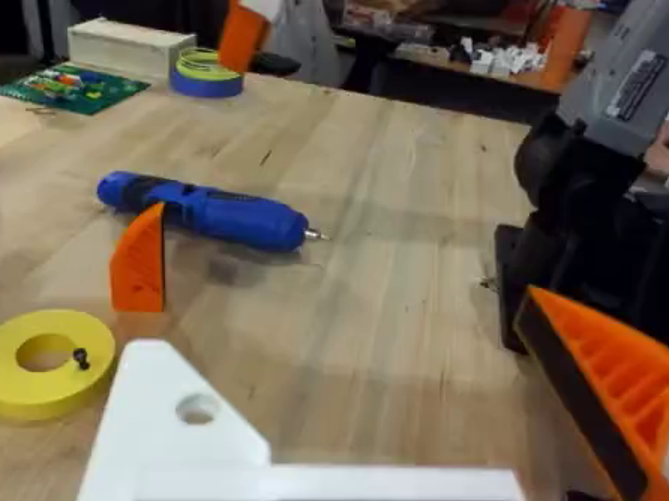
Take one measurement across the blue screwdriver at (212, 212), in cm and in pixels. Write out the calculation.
Real size ≈ 4.4 cm
Edge pixels: (207, 236), (218, 189)
Apparent size = √((218 - 207)² + (236 - 189)²) = 48 px
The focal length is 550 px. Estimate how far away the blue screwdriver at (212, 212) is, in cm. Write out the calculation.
Depth = focal length · real size / apparent size = 550 · 4.4 / 48 = 50.4 cm
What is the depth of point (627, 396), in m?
0.155
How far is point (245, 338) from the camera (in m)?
0.411
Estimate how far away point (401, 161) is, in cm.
71.8
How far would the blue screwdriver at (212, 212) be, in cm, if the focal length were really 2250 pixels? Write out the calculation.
Depth = focal length · real size / apparent size = 2250 · 4.4 / 48 = 206.2 cm
